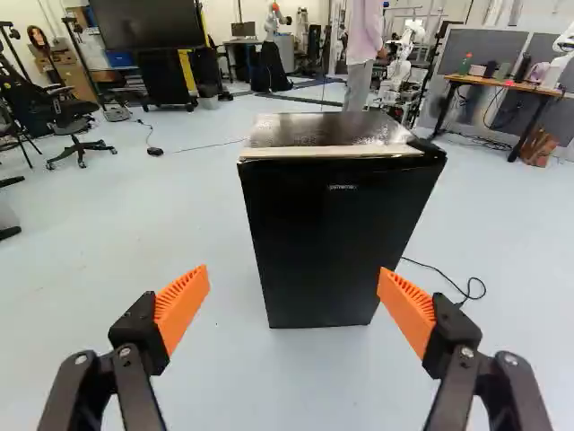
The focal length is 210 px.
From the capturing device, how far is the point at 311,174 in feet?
1.589

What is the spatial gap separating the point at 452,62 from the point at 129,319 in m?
3.768

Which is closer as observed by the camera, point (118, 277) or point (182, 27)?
point (118, 277)

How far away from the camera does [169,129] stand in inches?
128.47

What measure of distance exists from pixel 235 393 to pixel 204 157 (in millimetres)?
2319

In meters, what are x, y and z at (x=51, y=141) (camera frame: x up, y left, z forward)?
(1.189, 3.491, 2.936)

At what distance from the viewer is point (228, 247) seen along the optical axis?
53.60 inches

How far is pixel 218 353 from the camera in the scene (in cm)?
89.3

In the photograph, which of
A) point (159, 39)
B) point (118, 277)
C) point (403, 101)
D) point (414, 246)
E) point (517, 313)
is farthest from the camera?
point (159, 39)

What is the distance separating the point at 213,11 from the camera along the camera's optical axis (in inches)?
208.66

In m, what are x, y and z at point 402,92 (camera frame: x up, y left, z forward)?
(1.623, -1.303, 2.600)

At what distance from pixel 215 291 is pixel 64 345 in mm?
658

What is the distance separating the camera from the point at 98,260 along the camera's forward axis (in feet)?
4.177

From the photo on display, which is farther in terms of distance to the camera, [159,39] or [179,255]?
[159,39]

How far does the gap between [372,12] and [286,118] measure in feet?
6.497

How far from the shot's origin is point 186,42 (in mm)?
3090

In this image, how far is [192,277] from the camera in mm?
156

